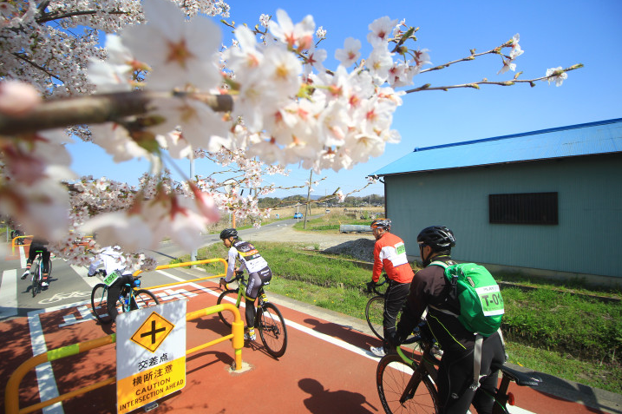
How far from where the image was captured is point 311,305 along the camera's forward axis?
6.93m

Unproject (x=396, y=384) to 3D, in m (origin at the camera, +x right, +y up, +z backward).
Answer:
(1.04, -2.15, -3.63)

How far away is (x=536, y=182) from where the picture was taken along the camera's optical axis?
30.7 feet

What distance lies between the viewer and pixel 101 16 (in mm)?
3891

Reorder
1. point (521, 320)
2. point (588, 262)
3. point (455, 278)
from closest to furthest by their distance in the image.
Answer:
point (455, 278) < point (521, 320) < point (588, 262)

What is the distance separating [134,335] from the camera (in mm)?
3137

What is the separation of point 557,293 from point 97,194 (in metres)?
8.99

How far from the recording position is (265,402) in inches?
140

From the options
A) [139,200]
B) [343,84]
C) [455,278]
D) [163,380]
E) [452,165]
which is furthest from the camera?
[452,165]

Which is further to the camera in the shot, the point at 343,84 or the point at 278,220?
the point at 278,220

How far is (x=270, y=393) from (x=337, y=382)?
871 mm

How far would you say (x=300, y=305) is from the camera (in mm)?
6946

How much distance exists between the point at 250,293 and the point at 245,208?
1.52 m

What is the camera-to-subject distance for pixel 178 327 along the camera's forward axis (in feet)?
11.5

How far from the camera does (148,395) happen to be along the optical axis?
3.23 m

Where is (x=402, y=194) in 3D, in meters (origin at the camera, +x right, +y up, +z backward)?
(3.69, 0.50, -12.20)

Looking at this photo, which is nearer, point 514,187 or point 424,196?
point 514,187

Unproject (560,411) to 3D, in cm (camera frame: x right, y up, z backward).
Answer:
(272, -223, -328)

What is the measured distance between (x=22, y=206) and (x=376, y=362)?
15.5 feet

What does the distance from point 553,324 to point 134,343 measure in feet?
20.6

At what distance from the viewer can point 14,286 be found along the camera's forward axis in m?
9.35

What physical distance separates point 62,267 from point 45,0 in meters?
12.8
